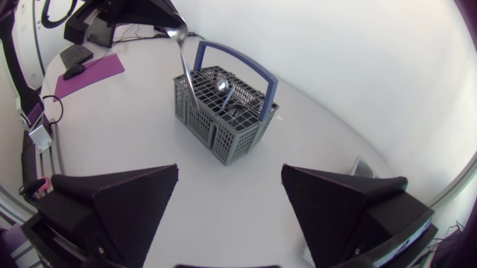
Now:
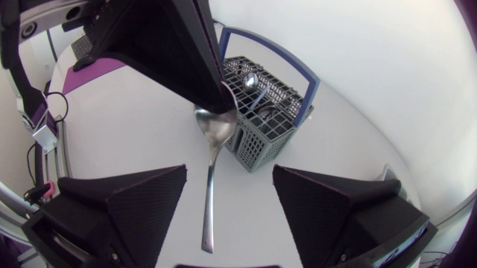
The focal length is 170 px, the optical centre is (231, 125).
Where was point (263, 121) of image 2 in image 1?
[232, 117]
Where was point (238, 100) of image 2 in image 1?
[212, 102]
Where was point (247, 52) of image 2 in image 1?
[220, 62]
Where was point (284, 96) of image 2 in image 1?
[252, 97]
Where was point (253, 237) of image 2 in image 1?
[232, 222]
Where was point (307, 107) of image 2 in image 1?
[269, 103]
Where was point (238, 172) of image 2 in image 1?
[215, 165]
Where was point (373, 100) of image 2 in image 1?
[344, 100]
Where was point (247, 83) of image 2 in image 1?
[219, 88]
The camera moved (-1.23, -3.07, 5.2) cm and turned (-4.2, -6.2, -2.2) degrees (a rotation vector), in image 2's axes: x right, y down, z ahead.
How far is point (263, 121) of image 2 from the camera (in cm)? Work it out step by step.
Same point in image 1: (232, 117)
Lens distortion: small
Corrected for the turn = (232, 117) rotated by (4.2, 6.2, 2.2) degrees = (251, 105)
Parallax in y = 105 - 121 = -16 px
Pixels from centre = 105 - 125 = -20 px
Depth = (focal length * move down - pixels from centre * move ahead) / parallax = (170 * (-3.07) - (-20) * 5.2) / (-16) = (-521.9 - (-104)) / (-16) = -417.9 / (-16) = 26.1 cm
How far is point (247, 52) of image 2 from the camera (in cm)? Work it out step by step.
Same point in image 1: (220, 62)
Lens distortion: too large to triangulate
Depth by eye ~ 67.8 cm
